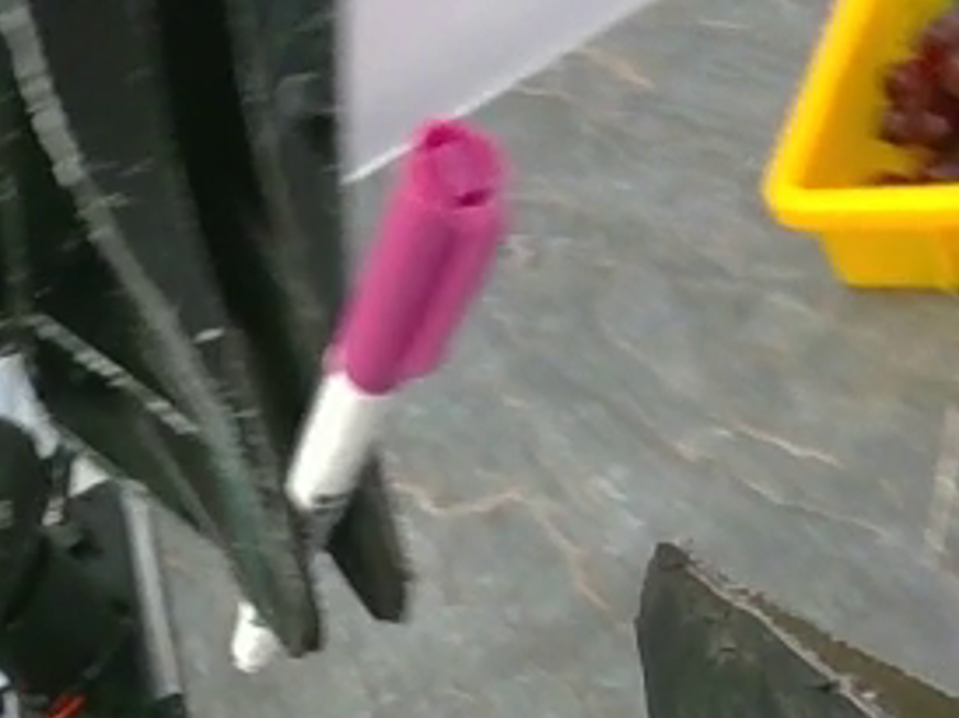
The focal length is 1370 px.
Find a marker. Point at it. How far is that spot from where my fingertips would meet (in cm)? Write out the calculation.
Where the fingertips would meet: at (274, 583), depth ≈ 14.9 cm
Marker: at (435, 239), depth ≈ 15.6 cm
Ahead = object depth - fingertip depth = 15.6 - 14.9 = 0.7 cm
Right of the fingertips ≈ 1.8 cm
Down from the fingertips ≈ -3.8 cm
Straight-line distance = √(ahead² + right² + down²) = √(0.7² + 1.8² + (-3.8)²) = 4.3 cm
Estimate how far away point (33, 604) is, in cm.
59.2
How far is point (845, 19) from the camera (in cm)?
57.9
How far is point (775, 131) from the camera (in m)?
0.649
